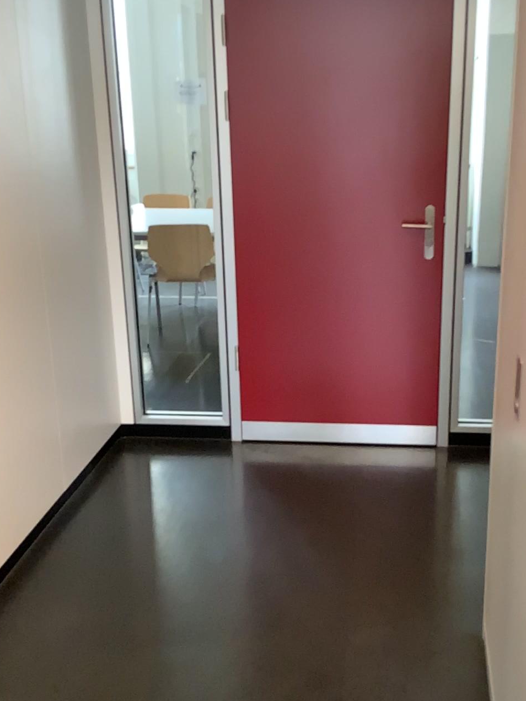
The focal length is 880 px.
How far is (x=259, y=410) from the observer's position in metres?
4.19

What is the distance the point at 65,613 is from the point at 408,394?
1.91 meters

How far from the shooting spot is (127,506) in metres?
3.61

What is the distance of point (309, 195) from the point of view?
3.85 metres

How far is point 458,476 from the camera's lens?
3.82m

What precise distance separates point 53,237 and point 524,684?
94.1 inches

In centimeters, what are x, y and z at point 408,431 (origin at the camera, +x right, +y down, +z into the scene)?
(69, 39, 412)

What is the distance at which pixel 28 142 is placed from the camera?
3.16 meters

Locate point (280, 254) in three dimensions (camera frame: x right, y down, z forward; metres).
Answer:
(0.08, -0.43, 3.94)

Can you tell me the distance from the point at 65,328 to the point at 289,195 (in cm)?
112

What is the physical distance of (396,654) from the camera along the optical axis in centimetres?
256

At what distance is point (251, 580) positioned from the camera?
9.85ft

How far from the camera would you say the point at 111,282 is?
405cm

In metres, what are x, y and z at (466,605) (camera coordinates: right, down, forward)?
(0.66, 0.82, 2.79)

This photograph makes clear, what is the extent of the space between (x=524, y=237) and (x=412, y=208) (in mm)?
1820

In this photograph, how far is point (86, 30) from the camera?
11.8ft

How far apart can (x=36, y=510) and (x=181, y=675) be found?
3.49ft
